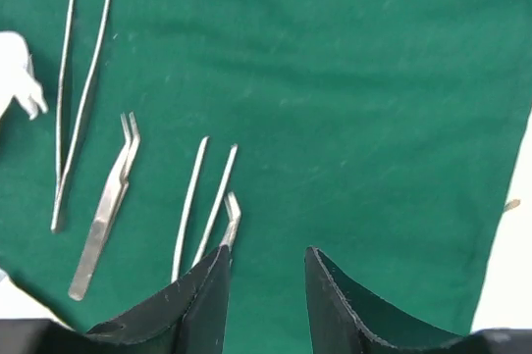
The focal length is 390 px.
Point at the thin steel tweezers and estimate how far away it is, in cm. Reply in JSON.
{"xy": [117, 183], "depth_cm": 21.8}
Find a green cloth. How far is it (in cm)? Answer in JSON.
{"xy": [372, 90], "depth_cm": 20.2}
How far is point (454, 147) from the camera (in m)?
0.205
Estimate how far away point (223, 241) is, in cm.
22.3
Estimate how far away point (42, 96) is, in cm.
19.5
